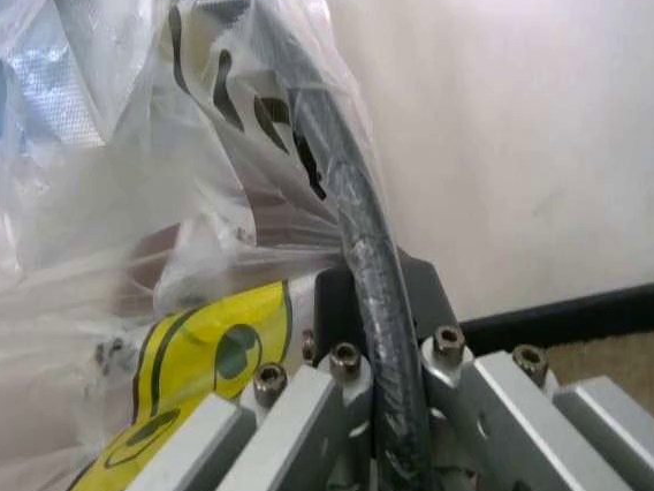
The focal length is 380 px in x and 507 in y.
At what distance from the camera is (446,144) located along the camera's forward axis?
38.2 centimetres

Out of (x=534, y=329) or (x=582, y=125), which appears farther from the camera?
(x=534, y=329)

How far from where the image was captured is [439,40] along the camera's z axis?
34.3 centimetres

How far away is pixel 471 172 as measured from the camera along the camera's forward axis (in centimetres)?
39.1

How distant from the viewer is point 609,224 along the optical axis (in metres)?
0.398

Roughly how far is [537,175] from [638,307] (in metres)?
0.186

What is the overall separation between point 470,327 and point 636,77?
0.254 m

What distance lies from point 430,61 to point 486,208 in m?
0.136

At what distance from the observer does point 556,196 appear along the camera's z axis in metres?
0.391

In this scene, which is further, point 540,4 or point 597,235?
point 597,235

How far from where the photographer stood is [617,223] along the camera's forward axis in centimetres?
39.6

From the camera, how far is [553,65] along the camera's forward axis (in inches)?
13.38

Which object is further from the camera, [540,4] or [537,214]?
[537,214]

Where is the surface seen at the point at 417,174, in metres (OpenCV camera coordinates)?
(0.096, -0.056, 0.398)

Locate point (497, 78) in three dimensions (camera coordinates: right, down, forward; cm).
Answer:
(15.9, -11.6, 35.0)

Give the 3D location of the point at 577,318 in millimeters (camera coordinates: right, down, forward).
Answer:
(301, 66, 446)

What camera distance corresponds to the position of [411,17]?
0.337 meters

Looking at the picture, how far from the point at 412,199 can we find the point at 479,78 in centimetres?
11.1

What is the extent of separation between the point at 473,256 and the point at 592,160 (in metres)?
0.134

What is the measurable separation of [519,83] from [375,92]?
133 millimetres

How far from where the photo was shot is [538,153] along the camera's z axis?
375 millimetres
